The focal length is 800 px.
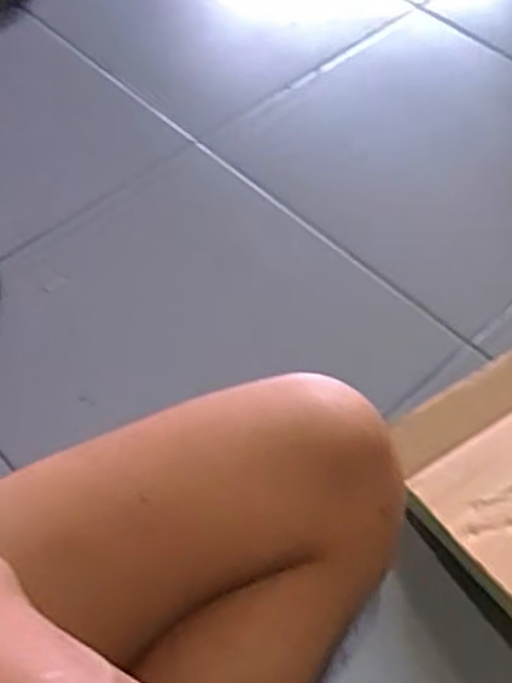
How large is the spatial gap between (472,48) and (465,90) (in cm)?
7.5

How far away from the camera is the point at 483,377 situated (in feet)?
2.47

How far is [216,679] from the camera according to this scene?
1.435ft

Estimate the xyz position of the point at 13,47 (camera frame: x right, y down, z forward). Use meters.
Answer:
(-0.317, -0.383, 1.039)

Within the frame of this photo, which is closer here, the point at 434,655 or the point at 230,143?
the point at 434,655

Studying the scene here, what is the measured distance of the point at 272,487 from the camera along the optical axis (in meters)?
0.46

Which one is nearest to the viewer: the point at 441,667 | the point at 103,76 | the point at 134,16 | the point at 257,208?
the point at 441,667

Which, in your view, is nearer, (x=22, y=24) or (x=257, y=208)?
(x=257, y=208)

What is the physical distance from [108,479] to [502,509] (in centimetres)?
35.2

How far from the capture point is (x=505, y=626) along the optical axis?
602 millimetres

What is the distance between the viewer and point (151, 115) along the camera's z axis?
991 mm

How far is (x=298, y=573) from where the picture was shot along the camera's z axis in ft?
1.54

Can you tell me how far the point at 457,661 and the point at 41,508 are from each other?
332mm

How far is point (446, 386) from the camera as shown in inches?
29.57

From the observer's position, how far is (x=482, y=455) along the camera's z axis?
706 millimetres

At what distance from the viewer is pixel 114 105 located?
1.02 meters

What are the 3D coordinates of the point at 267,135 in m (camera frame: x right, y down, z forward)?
(0.015, -0.270, 1.055)

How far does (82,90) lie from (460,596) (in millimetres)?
765

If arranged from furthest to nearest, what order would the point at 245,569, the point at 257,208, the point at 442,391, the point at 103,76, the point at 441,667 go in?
the point at 103,76
the point at 257,208
the point at 442,391
the point at 441,667
the point at 245,569

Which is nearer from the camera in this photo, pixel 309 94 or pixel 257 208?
pixel 257 208

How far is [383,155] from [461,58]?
0.572 feet

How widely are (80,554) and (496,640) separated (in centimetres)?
32.6

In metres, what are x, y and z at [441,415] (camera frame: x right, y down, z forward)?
(0.167, 0.067, 0.732)
